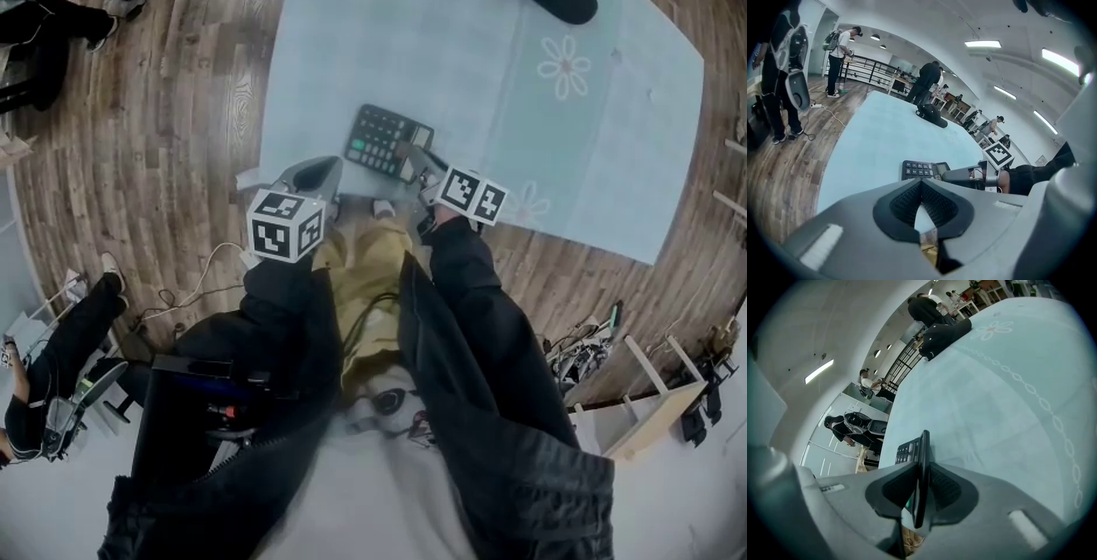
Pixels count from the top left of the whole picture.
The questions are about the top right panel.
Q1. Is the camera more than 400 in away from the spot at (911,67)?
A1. nope

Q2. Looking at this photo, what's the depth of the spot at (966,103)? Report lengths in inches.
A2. 207.4 in

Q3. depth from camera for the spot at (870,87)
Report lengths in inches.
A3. 96.6 in

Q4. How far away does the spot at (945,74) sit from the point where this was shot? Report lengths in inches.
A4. 257.6 in

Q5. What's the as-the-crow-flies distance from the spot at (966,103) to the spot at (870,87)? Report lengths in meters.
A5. 5.850 m

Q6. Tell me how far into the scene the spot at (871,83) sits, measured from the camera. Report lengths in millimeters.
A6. 2594 mm

